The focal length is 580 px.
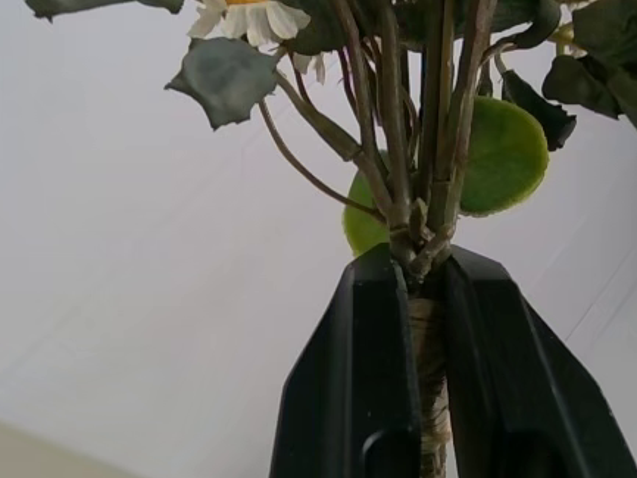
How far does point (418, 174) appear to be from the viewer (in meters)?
0.098

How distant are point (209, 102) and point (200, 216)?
0.575m

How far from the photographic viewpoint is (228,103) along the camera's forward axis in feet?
0.350

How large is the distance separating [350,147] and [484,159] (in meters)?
0.025

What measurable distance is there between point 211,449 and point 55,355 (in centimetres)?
30.1

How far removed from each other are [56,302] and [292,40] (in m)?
0.562

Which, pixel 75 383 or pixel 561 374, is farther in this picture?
pixel 75 383

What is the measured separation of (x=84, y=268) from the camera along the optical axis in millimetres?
604

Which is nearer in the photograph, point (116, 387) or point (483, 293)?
point (483, 293)

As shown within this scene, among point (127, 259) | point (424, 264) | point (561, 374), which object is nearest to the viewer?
point (561, 374)

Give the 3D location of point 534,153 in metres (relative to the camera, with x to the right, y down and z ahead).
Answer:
(0.042, -0.016, 0.109)

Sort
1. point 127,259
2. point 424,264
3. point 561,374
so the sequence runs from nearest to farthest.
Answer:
1. point 561,374
2. point 424,264
3. point 127,259

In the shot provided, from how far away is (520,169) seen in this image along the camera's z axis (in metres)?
0.108

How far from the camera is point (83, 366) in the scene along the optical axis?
2.126 feet

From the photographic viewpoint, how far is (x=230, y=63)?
4.27 inches

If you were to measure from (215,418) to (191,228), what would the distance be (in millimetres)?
298

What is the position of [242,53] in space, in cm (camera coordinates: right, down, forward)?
(-1.4, -3.5, 10.9)

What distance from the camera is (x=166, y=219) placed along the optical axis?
643 mm

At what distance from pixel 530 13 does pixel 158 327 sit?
64.6 cm

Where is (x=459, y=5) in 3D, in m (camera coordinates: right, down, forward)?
(0.025, -0.042, 0.101)

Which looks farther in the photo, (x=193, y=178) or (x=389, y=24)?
(x=193, y=178)

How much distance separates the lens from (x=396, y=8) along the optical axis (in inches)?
4.09

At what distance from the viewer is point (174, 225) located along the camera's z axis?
653 mm
